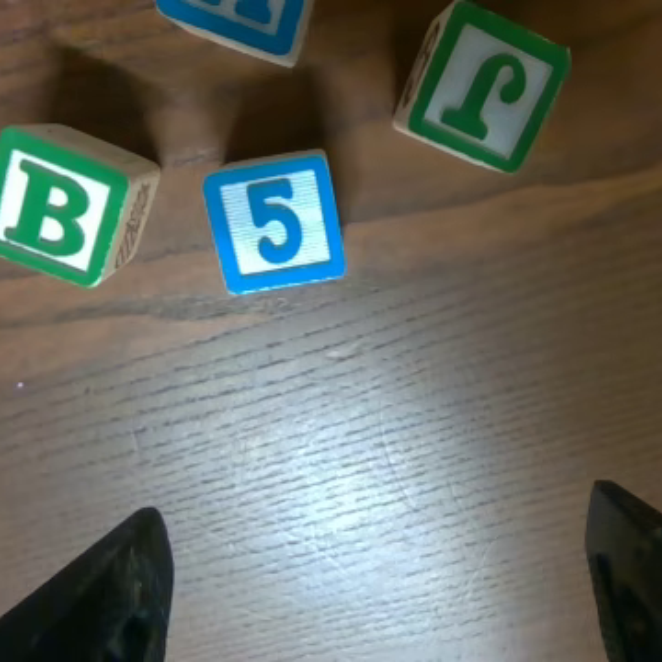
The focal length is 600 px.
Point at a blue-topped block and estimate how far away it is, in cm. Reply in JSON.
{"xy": [269, 195], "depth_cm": 14.0}
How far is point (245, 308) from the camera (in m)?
0.18
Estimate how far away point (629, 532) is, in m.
0.08
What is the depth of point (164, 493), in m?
0.20
